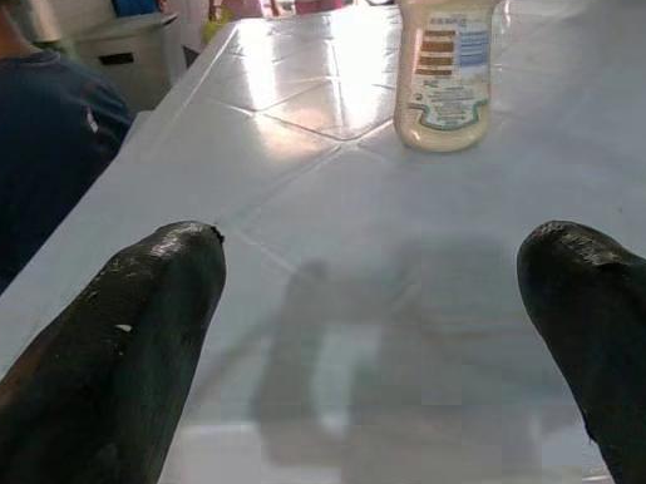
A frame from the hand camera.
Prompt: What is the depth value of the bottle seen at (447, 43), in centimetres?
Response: Looks like 27.4 cm.

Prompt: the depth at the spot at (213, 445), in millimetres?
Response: Looks like 183 mm.

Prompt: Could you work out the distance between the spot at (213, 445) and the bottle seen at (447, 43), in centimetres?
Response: Roughly 23.0 cm in a straight line.

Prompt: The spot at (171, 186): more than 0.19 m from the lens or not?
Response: yes

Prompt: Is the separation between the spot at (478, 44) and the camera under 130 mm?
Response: no

